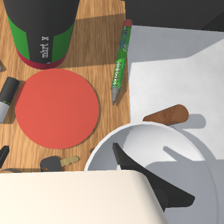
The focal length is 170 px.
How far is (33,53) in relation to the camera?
0.536 ft

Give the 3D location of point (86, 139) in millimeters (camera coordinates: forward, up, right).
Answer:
(197, -32, -31)

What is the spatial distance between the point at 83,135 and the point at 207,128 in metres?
0.179

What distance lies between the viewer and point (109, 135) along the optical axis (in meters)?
0.167

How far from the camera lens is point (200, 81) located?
286mm

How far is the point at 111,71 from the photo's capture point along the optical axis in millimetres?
232

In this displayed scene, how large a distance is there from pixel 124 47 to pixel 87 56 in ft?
0.164

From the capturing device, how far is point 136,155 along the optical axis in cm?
21.2

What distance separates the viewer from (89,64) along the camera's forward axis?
22.2 centimetres

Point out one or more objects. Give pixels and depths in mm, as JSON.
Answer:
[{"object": "key", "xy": [56, 163], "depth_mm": 175}, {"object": "bowl", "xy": [166, 163], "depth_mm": 217}, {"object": "cylinder", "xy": [169, 116], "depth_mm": 188}, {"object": "battery", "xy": [4, 100], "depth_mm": 159}, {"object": "marker", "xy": [120, 60], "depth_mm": 227}, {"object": "coaster", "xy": [56, 108], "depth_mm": 188}]

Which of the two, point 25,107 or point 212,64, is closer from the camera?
point 25,107

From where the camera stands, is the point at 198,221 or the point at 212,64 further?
the point at 212,64

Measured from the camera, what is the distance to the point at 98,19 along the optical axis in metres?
0.245

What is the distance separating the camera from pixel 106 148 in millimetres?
184

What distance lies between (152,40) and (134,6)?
447 millimetres

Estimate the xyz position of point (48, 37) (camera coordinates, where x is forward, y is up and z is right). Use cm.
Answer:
(14.4, 6.7, -5.7)

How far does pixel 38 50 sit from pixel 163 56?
0.612 feet
